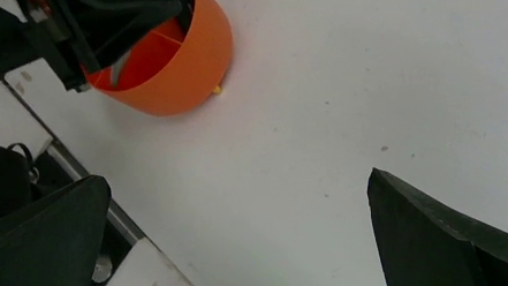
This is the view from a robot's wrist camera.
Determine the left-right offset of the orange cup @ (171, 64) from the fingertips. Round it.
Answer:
left 7 cm
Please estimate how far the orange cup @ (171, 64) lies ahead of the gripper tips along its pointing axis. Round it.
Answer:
22 cm
